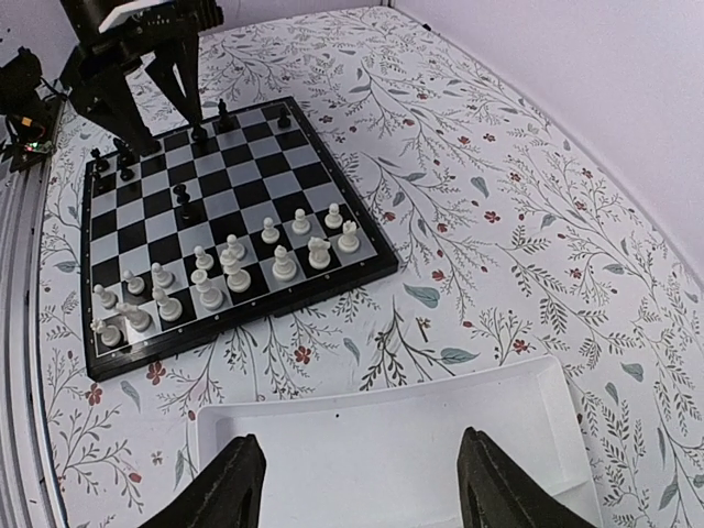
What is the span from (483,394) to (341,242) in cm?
16.9

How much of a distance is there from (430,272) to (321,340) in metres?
0.12

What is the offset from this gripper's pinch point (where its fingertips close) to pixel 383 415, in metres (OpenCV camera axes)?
(0.020, 0.060, 0.164)

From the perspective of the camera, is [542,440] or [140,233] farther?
[140,233]

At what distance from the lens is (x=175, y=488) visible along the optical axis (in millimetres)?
216

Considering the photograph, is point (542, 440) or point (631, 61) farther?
point (631, 61)

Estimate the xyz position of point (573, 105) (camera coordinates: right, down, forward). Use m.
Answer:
(0.336, -0.238, 0.471)

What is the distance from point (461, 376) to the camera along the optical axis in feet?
0.84

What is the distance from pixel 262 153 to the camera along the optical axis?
383mm

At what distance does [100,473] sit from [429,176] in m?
0.42

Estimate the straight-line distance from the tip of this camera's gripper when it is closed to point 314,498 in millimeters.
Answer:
172

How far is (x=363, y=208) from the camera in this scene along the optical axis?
0.35 meters

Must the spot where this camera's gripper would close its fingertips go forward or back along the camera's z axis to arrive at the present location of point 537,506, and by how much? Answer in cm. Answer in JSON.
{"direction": "back", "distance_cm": 3.8}

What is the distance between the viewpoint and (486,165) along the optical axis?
16.45 inches

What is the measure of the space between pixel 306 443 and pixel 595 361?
26.1 centimetres

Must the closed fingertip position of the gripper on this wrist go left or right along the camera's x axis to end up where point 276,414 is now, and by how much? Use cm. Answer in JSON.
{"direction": "left", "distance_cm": 5.7}

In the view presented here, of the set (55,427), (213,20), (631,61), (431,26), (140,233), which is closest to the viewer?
(213,20)

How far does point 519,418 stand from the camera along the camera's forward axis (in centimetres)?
25.6

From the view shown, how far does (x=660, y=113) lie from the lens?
0.34 m

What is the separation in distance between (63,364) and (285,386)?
0.684ft

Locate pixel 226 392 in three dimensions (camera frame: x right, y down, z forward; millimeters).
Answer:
(-97, 99, 262)

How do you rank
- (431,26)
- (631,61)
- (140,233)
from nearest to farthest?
(140,233)
(631,61)
(431,26)

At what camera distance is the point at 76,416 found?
234 mm

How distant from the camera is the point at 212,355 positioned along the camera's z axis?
27.7 cm

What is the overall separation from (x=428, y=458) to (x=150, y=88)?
0.62 m

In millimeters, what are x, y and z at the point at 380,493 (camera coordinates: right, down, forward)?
(18, 160, 225)

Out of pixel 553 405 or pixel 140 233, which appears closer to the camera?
pixel 553 405
